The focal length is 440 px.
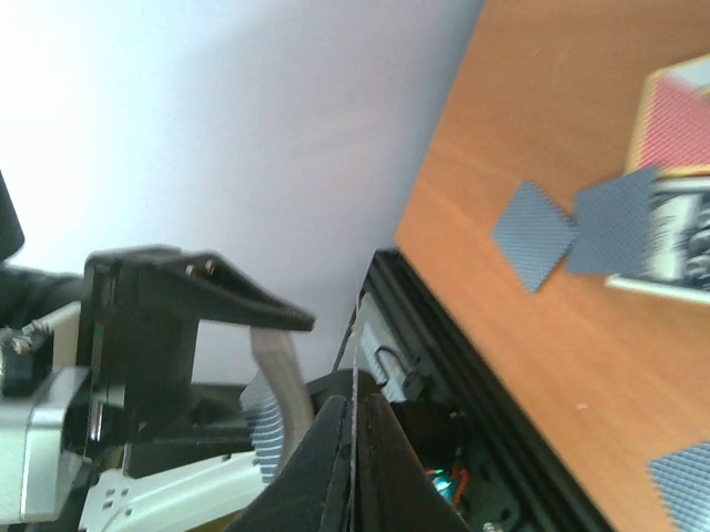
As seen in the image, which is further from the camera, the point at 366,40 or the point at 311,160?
the point at 311,160

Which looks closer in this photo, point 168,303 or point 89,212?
point 168,303

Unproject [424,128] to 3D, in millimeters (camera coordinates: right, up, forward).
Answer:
(92, 183, 578)

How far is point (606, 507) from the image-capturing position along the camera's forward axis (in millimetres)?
266

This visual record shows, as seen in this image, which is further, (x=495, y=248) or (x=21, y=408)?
(x=495, y=248)

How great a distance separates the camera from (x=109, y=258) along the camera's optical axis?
195 millimetres

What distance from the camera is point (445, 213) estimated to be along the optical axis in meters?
0.486

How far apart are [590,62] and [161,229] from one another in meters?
0.503

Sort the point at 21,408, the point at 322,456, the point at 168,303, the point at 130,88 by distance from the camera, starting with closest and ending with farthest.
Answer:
the point at 322,456 < the point at 21,408 < the point at 168,303 < the point at 130,88

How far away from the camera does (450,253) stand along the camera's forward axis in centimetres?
46.3

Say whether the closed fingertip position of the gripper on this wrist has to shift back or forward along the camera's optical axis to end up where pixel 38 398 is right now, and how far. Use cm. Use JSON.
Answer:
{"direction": "forward", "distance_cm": 4.6}

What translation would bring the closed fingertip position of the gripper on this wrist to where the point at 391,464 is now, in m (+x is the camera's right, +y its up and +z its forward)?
(0.004, 0.005, -0.033)

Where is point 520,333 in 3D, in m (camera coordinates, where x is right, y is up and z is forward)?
(0.135, -0.055, 0.353)

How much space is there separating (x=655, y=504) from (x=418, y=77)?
48.7 centimetres

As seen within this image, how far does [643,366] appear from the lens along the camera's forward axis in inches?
10.14

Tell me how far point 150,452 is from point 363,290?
49.1 cm

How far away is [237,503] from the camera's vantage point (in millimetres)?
349

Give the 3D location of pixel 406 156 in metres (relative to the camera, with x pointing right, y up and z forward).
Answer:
(0.070, 0.148, 0.594)

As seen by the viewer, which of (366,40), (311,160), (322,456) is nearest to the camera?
(322,456)

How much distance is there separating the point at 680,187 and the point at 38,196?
24.04 inches

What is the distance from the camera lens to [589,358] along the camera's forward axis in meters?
0.292

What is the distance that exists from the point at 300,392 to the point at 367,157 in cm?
45.5

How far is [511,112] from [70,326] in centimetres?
38.6

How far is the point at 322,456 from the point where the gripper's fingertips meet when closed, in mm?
32

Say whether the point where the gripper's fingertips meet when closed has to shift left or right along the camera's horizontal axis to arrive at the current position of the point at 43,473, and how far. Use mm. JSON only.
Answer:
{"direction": "left", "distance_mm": 103}

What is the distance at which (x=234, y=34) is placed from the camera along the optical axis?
0.474 metres

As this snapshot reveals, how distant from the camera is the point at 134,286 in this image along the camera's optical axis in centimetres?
19.5
